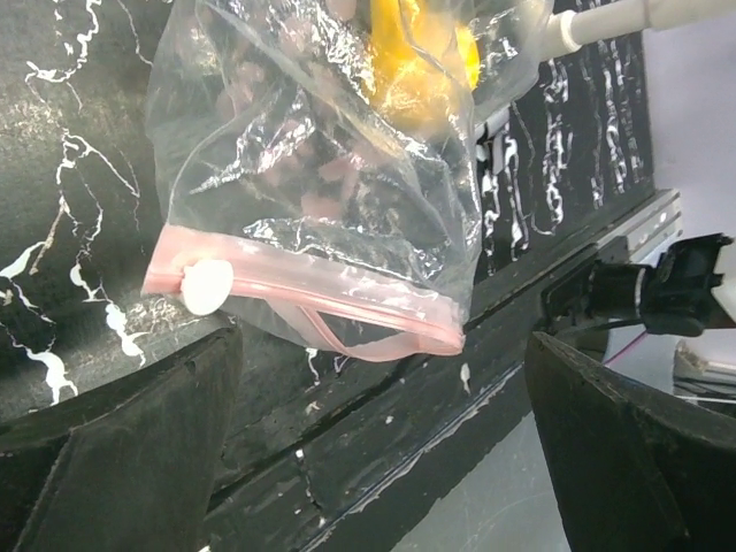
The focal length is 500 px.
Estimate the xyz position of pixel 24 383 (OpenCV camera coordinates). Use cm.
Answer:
(-15.2, 4.8, 22.4)

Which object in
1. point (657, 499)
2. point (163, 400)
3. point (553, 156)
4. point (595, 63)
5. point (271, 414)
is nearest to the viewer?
point (657, 499)

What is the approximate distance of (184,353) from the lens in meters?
0.12

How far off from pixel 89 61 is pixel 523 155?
36.1cm

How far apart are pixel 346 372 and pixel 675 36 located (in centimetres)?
65.2

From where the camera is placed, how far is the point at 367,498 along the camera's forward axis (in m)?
0.36

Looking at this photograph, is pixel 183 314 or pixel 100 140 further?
pixel 183 314

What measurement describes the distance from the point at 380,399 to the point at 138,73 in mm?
256

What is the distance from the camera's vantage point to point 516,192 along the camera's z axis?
461 mm

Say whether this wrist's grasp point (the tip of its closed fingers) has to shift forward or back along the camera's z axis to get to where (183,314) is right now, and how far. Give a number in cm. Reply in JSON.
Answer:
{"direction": "forward", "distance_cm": 11.8}

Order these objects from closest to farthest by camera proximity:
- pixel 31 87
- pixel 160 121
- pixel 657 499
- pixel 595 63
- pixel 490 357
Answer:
pixel 657 499 < pixel 31 87 < pixel 160 121 < pixel 490 357 < pixel 595 63

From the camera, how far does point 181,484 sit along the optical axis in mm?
108

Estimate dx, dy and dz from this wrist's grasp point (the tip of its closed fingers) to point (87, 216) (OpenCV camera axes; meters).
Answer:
(-0.135, -0.047, 0.087)

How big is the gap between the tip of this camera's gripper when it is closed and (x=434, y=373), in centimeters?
26.5

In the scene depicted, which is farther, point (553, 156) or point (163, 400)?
point (553, 156)

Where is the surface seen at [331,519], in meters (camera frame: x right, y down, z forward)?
(-0.025, 0.167, 0.340)

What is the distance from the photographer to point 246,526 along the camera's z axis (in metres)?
0.30

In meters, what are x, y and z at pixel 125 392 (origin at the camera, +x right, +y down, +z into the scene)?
(-0.046, 0.022, 0.095)

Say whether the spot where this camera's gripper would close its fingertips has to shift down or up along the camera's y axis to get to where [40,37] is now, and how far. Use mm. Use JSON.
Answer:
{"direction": "up", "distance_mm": 123}

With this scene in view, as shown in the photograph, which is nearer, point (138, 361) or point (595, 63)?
point (138, 361)

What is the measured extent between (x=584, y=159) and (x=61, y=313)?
51.4cm

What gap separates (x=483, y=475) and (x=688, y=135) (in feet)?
1.86

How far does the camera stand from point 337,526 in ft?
1.11

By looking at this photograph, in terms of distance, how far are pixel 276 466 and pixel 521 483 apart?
0.29 m

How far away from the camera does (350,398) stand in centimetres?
34.9

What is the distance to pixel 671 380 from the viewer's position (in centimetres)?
75.0

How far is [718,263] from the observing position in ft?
1.40
